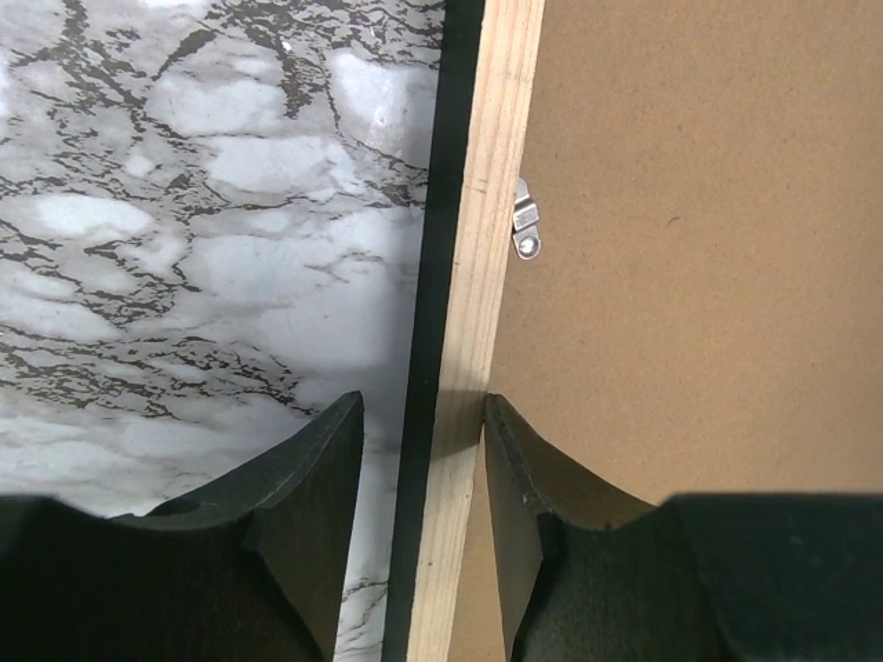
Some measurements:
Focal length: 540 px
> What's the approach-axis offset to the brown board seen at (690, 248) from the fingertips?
roughly 2.0 inches
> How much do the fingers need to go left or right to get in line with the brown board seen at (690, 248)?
3.4 inches to the right
